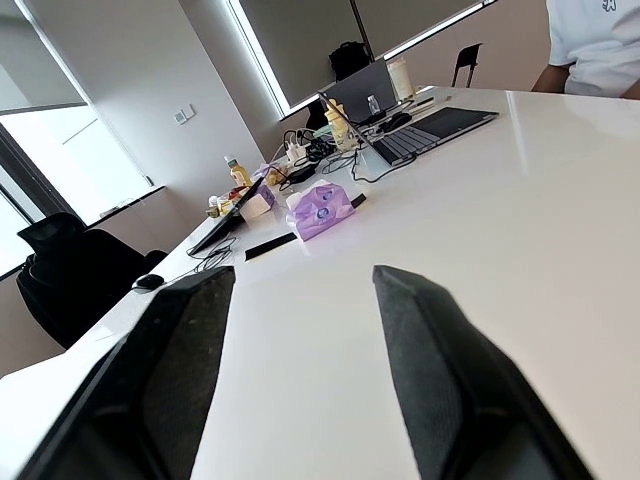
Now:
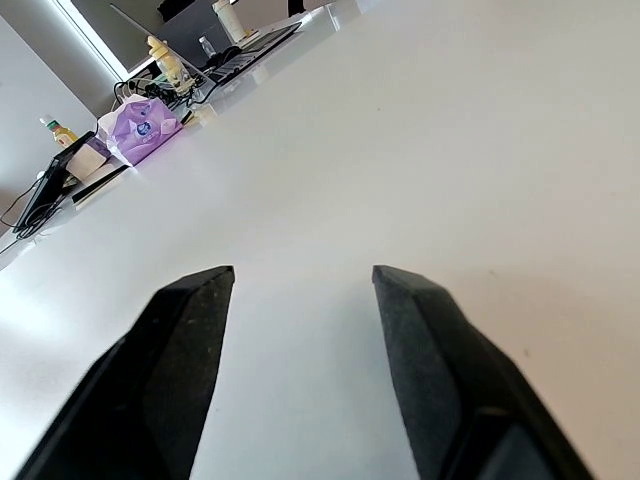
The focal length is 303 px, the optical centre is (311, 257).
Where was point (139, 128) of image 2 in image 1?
[319, 212]
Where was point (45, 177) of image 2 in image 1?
[221, 214]
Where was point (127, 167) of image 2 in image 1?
[296, 238]
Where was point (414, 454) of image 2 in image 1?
on the gripper
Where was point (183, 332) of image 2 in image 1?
on the gripper
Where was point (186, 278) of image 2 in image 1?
on the gripper
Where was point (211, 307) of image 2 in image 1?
on the gripper
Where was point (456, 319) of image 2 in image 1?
on the gripper
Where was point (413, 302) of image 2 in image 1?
on the gripper
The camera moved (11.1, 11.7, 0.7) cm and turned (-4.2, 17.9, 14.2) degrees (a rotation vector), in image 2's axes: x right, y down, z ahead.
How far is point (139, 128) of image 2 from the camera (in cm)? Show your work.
Match in image 1: (319, 212)
Lens distortion: small
Without the rotation = (319, 212) rotated by (4.2, -17.9, -14.2) degrees = (207, 198)
Disparity in y = 198 − 128 = 70 px
Pixels from centre = 198 − 257 = -59 px
Depth = (focal length × move down − pixels from centre × move ahead) ÷ disparity = (303 × 11.7 − (-59) × 0.7) ÷ 70 = (3545.1 − (-41.3)) ÷ 70 = 3586.4 ÷ 70 = 51.2 cm
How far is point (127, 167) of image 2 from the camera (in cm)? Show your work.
Match in image 1: (296, 238)
Lens distortion: small
Without the rotation = (296, 238) rotated by (4.2, -17.9, -14.2) degrees = (189, 230)
Disparity in y = 230 − 167 = 63 px
Pixels from centre = 230 − 257 = -27 px
Depth = (focal length × move down − pixels from centre × move ahead) ÷ disparity = (303 × 11.7 − (-27) × 0.7) ÷ 63 = (3545.1 − (-18.9)) ÷ 63 = 3564 ÷ 63 = 56.6 cm
